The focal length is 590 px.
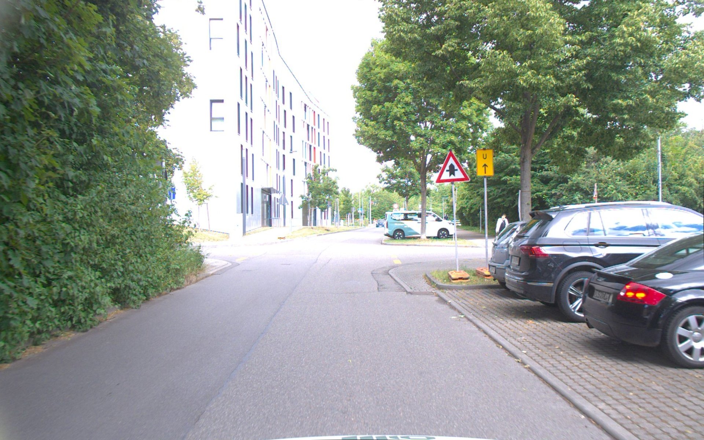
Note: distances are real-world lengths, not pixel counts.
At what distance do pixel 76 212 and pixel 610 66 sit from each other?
406 inches

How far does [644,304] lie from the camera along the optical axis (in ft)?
19.9

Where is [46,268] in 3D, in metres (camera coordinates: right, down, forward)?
(-3.66, 0.59, 6.97)

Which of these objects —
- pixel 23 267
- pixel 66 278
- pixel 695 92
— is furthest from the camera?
pixel 695 92

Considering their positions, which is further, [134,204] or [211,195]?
[211,195]

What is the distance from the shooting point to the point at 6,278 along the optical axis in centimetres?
586

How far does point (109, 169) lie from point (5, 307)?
389 centimetres

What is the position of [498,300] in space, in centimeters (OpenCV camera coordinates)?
(260, 148, 1093)

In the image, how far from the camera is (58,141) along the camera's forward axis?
6362 millimetres

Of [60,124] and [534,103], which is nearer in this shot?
[60,124]

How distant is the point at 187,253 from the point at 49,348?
22.3 feet

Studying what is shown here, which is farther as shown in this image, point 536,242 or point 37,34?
point 536,242

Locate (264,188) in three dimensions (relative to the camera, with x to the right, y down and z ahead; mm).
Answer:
(-9433, -2731, 59929)

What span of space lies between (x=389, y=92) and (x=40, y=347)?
2890 cm

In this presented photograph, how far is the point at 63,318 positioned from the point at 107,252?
4.27 ft

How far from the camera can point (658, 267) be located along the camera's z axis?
6.38m

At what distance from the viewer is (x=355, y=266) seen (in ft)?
65.0

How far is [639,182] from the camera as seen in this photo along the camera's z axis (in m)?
34.2

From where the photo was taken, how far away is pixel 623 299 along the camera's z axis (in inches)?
243

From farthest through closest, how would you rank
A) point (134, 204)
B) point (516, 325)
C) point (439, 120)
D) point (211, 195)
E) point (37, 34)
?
point (211, 195) → point (439, 120) → point (134, 204) → point (516, 325) → point (37, 34)

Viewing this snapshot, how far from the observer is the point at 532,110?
47.8ft

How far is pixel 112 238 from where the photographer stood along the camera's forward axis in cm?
827

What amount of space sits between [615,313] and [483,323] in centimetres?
250
